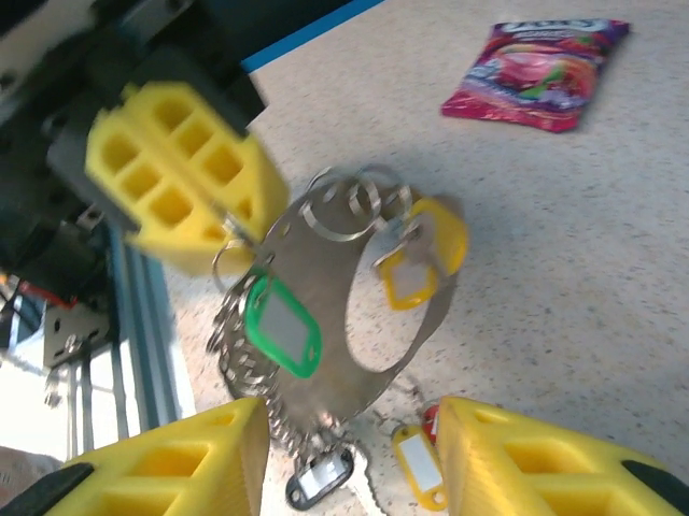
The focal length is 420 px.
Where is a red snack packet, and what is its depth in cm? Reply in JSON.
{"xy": [534, 74], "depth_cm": 38.6}
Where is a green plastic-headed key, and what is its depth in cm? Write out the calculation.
Pixel: (281, 327)
Opposite edges: (262, 350), (304, 307)
Size in the image = √((304 - 262)² + (350 - 307)²) = 60 px
Real size ≈ 2.0 cm
Distance from the camera = focal length · real size / size in the image = 420 · 2.0 / 60 = 14.0 cm
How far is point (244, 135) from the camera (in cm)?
12.8
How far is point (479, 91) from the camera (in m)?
0.400
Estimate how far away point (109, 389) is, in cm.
35.0
